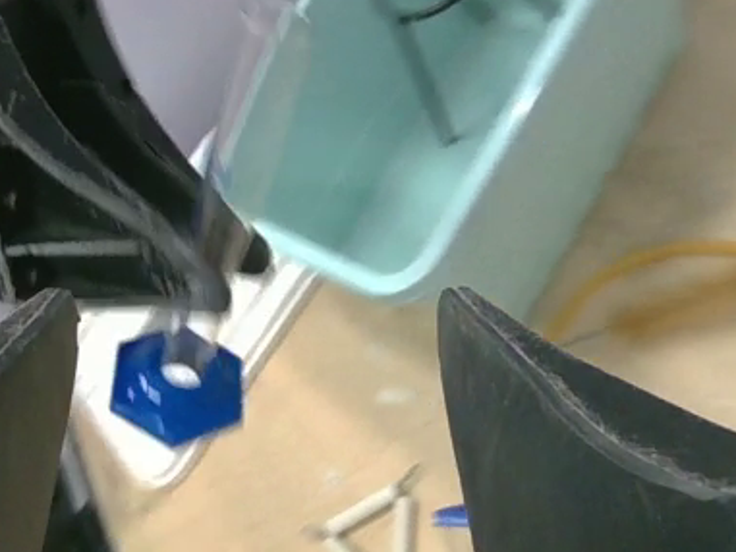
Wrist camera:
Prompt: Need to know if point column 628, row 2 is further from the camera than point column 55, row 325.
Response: yes

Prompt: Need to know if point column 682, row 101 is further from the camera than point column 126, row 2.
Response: no

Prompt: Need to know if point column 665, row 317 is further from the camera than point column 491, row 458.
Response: yes

